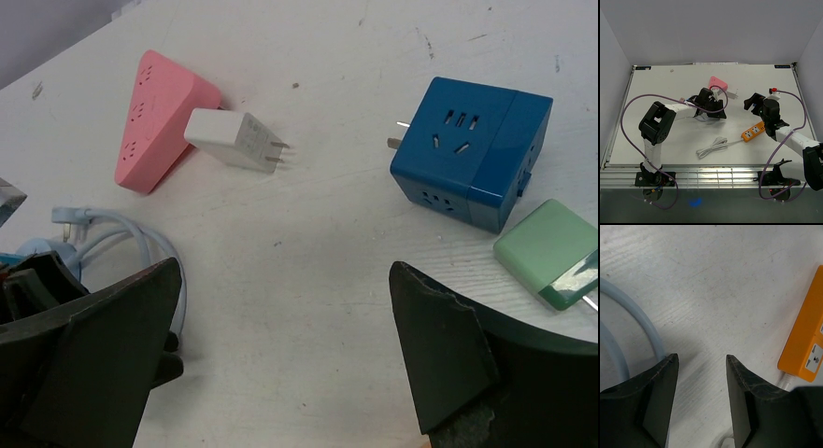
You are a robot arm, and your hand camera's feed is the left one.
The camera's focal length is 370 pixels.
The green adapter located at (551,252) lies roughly 13.5 cm from the fingertips.
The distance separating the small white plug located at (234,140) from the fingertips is 14.3 cm.
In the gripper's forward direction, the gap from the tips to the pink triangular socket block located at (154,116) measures 20.9 cm.
